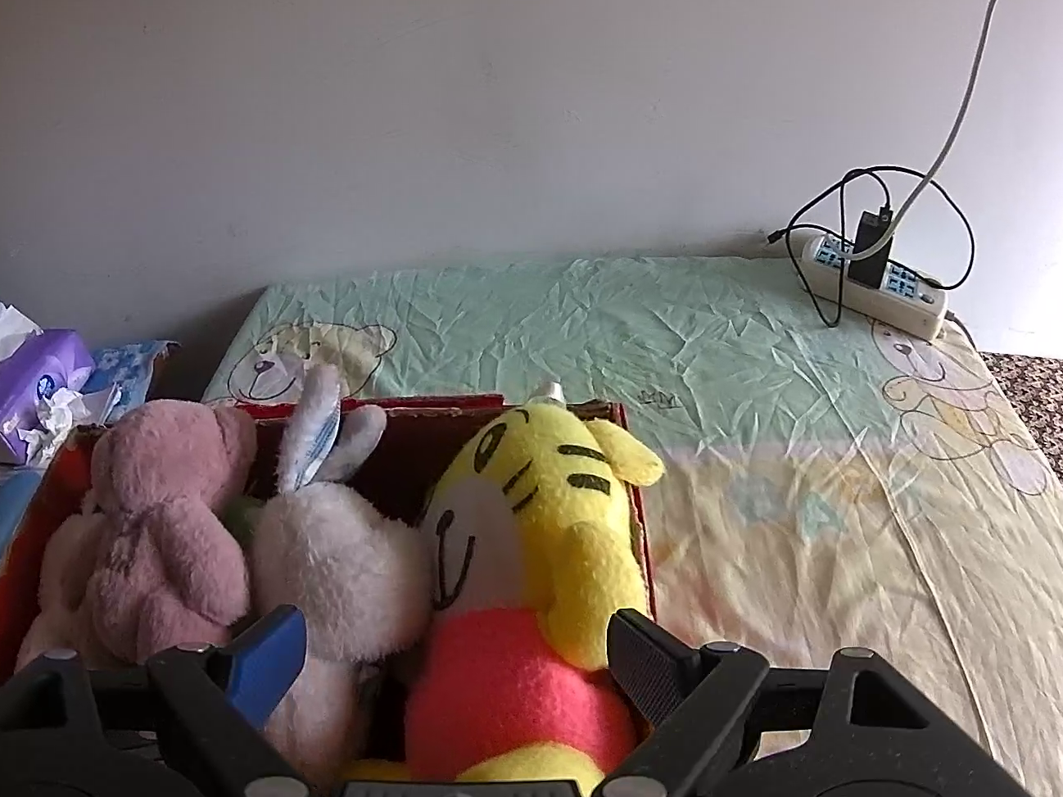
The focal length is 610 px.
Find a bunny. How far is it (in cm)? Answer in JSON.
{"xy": [354, 568], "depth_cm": 19.5}
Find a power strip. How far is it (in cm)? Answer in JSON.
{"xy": [904, 301], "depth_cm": 46.8}
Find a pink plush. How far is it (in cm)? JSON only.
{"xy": [490, 659], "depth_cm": 19.3}
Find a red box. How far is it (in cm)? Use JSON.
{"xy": [427, 431], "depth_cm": 27.5}
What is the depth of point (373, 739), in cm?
22.2
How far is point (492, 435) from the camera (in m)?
0.229
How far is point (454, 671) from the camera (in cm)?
19.9
